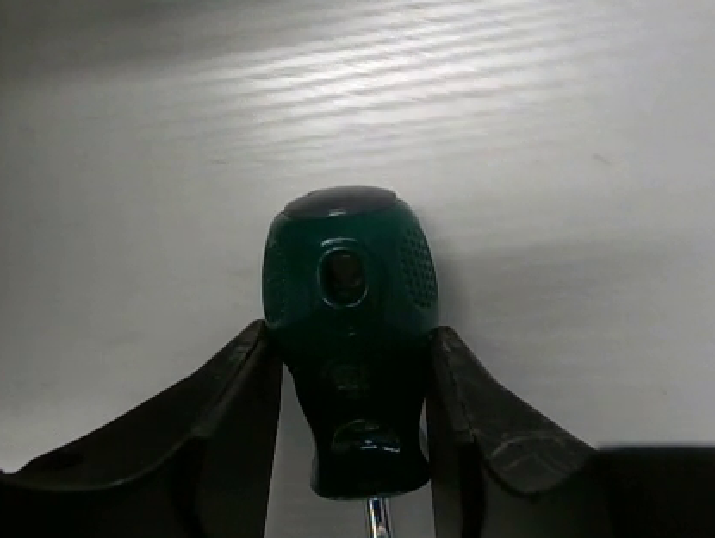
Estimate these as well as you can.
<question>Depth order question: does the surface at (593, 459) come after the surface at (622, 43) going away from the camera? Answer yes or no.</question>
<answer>No.</answer>
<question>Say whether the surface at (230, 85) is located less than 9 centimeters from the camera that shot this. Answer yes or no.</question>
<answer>No.</answer>
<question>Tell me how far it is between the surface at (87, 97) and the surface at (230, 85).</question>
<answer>3.3 centimeters.</answer>
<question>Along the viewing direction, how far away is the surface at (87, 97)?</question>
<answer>15.5 centimeters.</answer>
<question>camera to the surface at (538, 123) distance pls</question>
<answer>14.7 centimeters.</answer>
